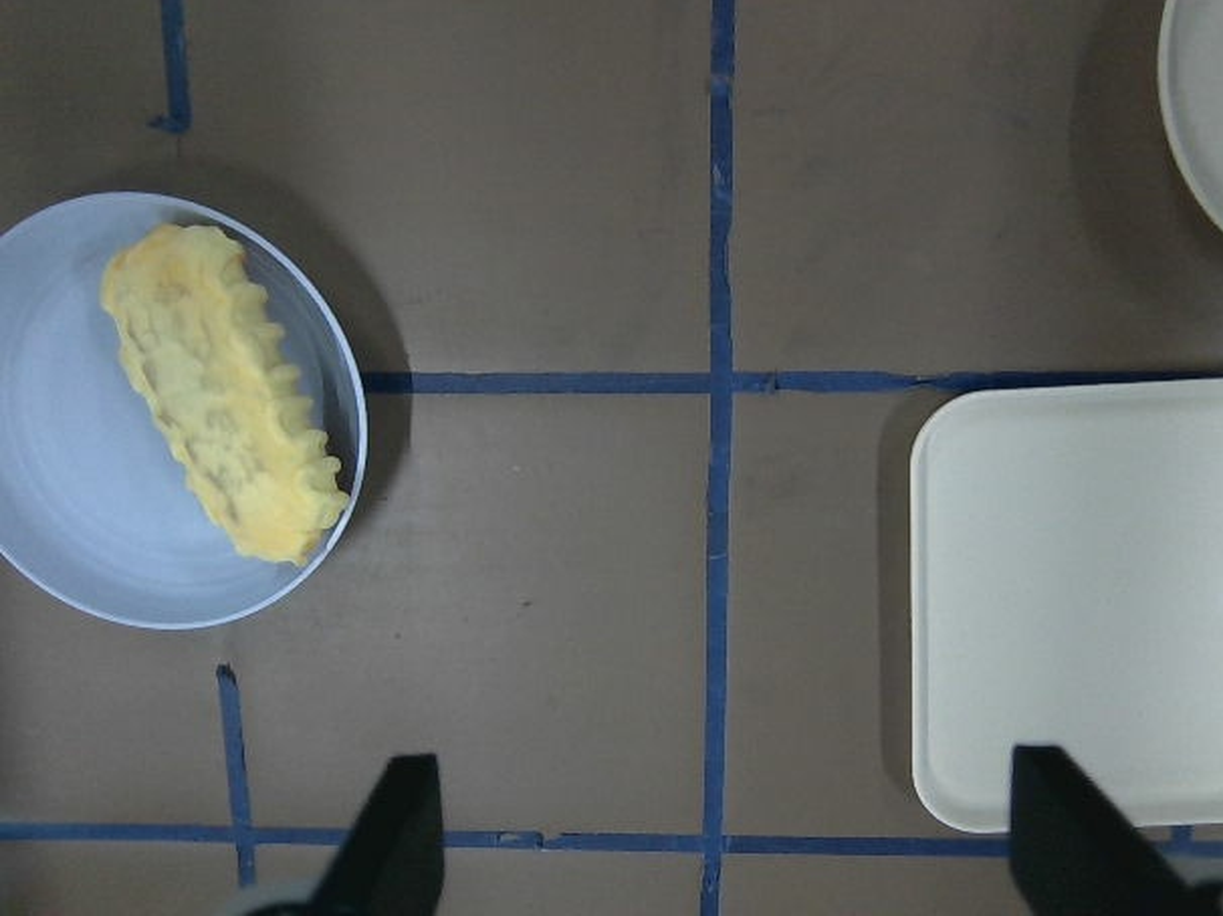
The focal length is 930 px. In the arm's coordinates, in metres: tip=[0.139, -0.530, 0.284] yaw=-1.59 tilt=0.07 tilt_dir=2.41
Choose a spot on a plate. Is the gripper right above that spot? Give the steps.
Plate: pixel (105, 527)
Where the gripper would land: (704, 467)
Error right in the image ≈ -0.295 m
Error up in the image ≈ -0.029 m
Image right, in the arm's axes = (cos(yaw), sin(yaw)) = (cos(-1.59), sin(-1.59)) = (-0.019, -1.000)
Image up, in the arm's axes = (-sin(yaw), cos(yaw)) = (1.000, -0.019)
Move = error right * image right + error up * image up = -0.295 * (-0.019, -1.000) + (-0.029) * (1.000, -0.019) = (-0.023, 0.296) m
New position = tip + move = (0.139, -0.530) + (-0.023, 0.296) = (0.116, -0.234) m
Distance to move = sqrt((-0.023)^2 + 0.296^2) = 0.297 m
Lined up (within 0.02 m)? 0.297 >= 0.02, so no
